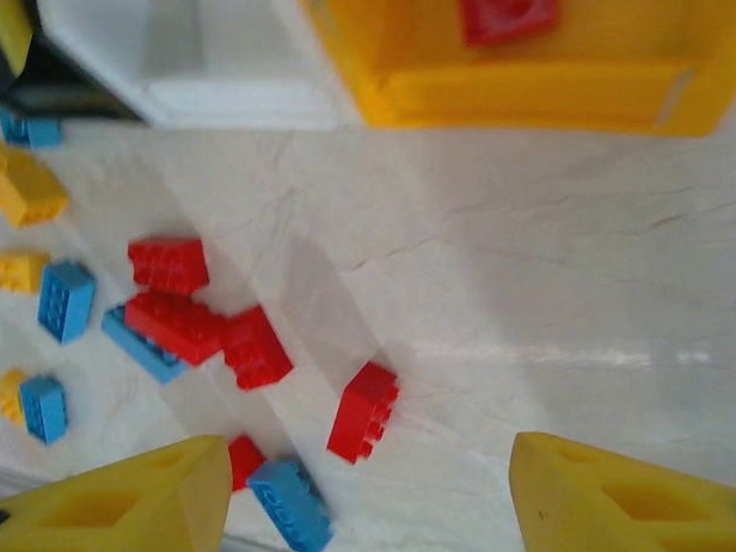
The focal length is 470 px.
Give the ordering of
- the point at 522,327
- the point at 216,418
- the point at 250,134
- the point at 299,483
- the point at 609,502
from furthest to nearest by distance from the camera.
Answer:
the point at 216,418, the point at 299,483, the point at 250,134, the point at 522,327, the point at 609,502

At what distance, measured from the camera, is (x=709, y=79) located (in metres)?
0.129

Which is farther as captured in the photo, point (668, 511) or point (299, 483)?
point (299, 483)

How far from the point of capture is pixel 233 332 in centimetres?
28.9

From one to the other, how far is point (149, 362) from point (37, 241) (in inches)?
6.52

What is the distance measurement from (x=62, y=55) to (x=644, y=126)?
23.0cm

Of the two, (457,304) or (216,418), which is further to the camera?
(216,418)

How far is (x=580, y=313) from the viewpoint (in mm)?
212

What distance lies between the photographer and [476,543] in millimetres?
284

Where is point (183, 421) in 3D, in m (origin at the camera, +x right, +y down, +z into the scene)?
(-0.149, 0.118, 0.375)

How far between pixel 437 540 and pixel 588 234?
0.216 meters

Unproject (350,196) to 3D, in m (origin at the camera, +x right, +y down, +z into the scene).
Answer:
(-0.009, -0.041, 0.242)

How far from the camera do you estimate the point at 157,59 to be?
228 mm

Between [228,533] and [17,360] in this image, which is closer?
[228,533]

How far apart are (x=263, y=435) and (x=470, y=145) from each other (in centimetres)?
24.8

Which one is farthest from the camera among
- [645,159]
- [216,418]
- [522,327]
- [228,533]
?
[228,533]

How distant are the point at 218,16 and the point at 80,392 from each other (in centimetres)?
36.7

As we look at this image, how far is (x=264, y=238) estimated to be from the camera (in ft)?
0.905

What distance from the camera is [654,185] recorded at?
18.4 centimetres

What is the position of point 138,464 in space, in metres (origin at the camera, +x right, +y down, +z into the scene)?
(-0.038, 0.031, 0.076)

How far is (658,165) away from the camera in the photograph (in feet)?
0.593

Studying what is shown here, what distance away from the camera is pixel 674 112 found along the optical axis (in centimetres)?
14.3

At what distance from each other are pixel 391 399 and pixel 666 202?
6.33 inches
